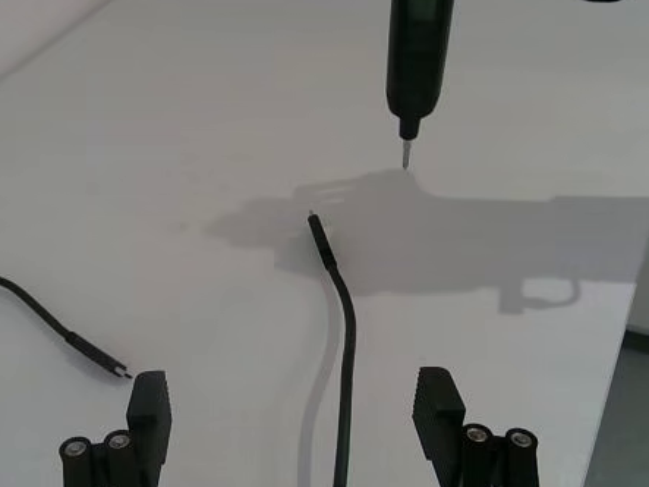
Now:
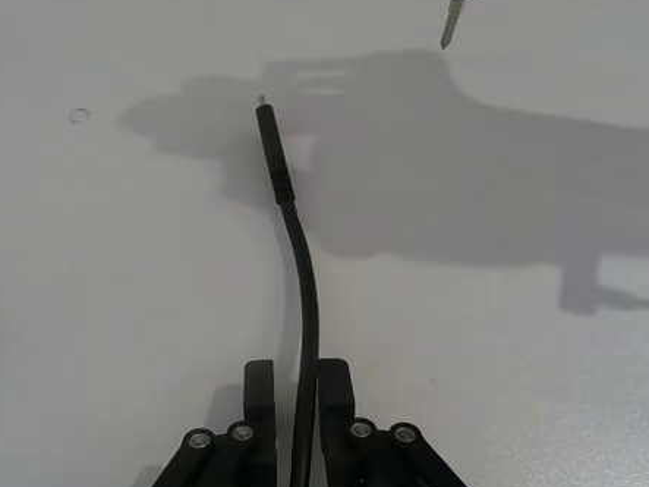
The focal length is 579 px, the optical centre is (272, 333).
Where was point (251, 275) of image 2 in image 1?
[300, 311]
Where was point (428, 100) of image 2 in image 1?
[402, 198]
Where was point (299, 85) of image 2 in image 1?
[318, 198]
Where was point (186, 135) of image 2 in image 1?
[250, 235]
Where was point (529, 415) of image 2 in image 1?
[484, 374]
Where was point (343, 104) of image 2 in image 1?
[347, 207]
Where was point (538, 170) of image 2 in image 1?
[479, 233]
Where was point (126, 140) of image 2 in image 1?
[212, 241]
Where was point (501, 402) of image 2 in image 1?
[465, 368]
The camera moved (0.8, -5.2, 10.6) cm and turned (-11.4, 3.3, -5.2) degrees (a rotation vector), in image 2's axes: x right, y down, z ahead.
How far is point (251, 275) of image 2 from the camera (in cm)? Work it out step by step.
Match in image 1: (300, 311)
Lens distortion: small
Corrected for the turn = (300, 311) rotated by (11.4, -3.3, 5.2) degrees = (274, 195)
Parallax in y = 195 − 275 = -80 px
Pixels from centre = 195 − 333 = -138 px
Depth = (focal length × move down − pixels from centre × move ahead) / parallax = (579 × (-5.2) − (-138) × 10.6) / (-80) = (-3010.8 − (-1462.8)) / (-80) = -1548 / (-80) = 19.4 cm
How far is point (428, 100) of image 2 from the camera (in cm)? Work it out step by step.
Match in image 1: (402, 198)
Lens distortion: small
Corrected for the turn = (402, 198) rotated by (11.4, -3.3, 5.2) degrees = (393, 83)
Parallax in x = 393 − 428 = -35 px
Pixels from centre = 393 − 272 = 121 px
Depth = (focal length × move right − pixels from centre × move ahead) / parallax = (579 × 0.8 − 121 × 10.6) / (-35) = (463.2 − 1282.6) / (-35) = -819.4 / (-35) = 23.4 cm
